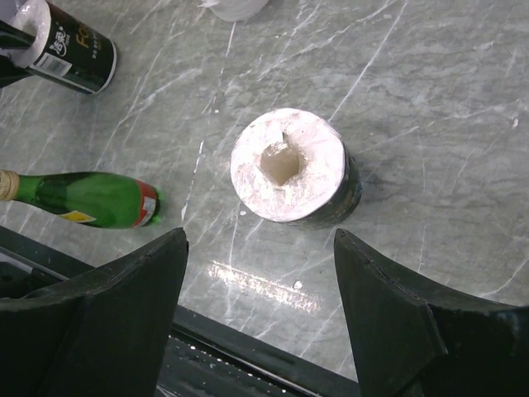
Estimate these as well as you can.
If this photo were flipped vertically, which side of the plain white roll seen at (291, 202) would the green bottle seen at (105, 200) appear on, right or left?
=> left
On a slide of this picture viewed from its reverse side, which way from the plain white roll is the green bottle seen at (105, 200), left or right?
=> right
